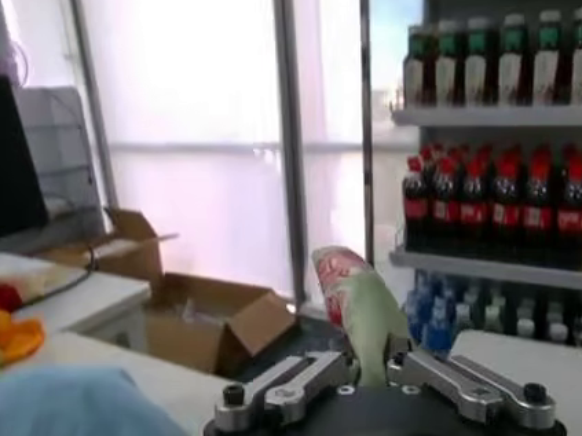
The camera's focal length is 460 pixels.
Need depth of pixel [542, 173] from the camera. (in centimeters) Round it. Don't use digits.
Answer:
Ninety-six centimetres
What's the 3D distance pixel [281, 323] to pixel [43, 235] in centimeters? Round it. Don't use digits.
Answer:
One hundred thirty-seven centimetres
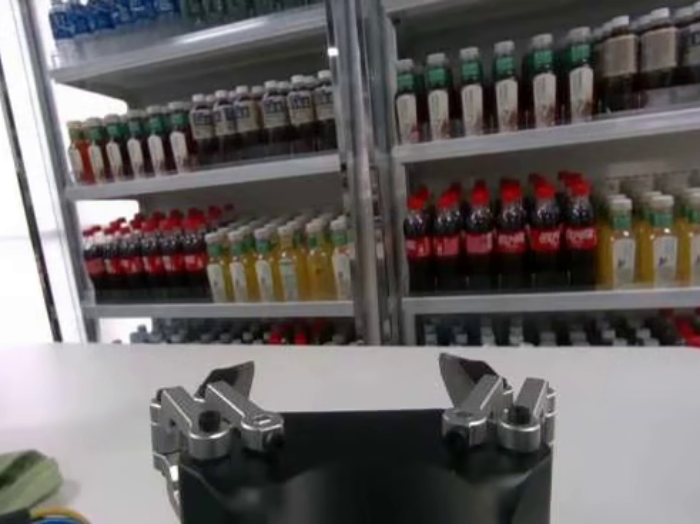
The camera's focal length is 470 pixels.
Need depth of pixel [10, 73] from the camera. (in centimeters) Round it. Don't use digits.
Answer:
Two hundred three centimetres
What's the 3D distance pixel [605, 201] to pixel [689, 403] in centimeters? Round it. Don't use digits.
Answer:
Sixty-eight centimetres
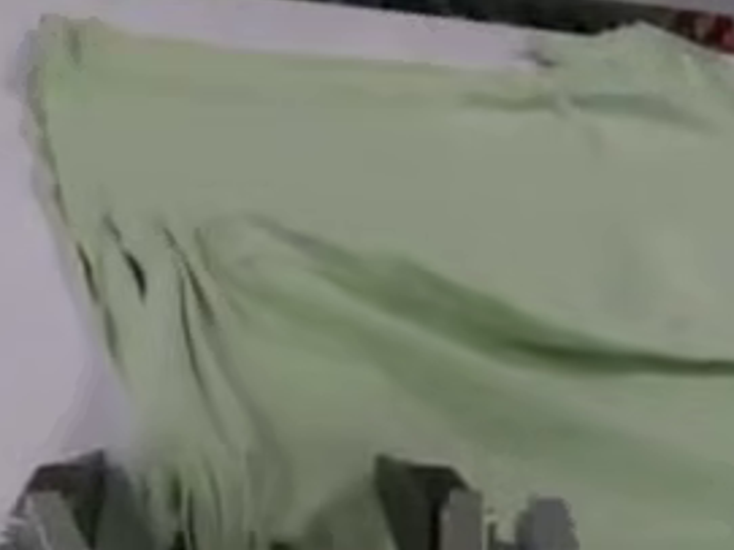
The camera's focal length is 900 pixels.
Need depth of pixel [356, 448] from the camera. (in centimeters) Round it. Don't use digits.
Answer:
Twenty-seven centimetres
What's the 3D distance pixel [440, 36] to pixel [356, 448] in centimeters? Round it. Don't use digits.
Answer:
Thirty-eight centimetres
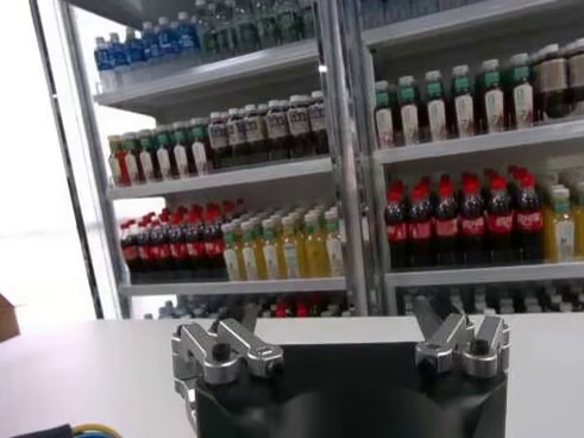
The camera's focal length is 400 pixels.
Need depth of pixel [276, 246] from the camera. (in centimeters) Round it. Don't use digits.
Answer:
One hundred twenty-six centimetres
What's the 3D distance pixel [179, 232] to pixel [375, 242] in centimeters? Round it. Don't use digits.
Answer:
Sixty-eight centimetres
